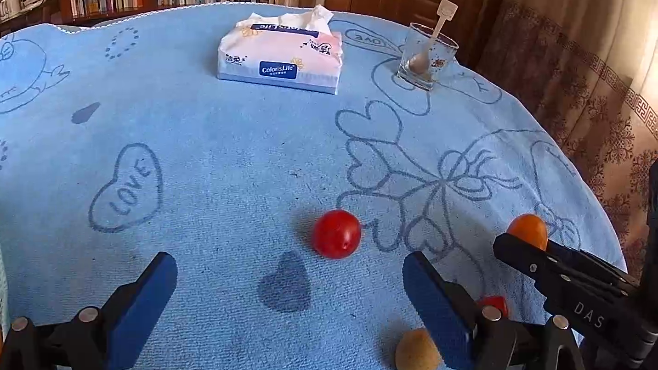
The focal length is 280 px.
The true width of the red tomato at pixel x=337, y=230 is 2.8 centimeters.
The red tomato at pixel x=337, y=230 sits 15.4 centimeters from the camera.
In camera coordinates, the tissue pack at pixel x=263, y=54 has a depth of 25.9 centimeters.
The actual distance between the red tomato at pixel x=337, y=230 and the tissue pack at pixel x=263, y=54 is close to 19.0 centimeters.
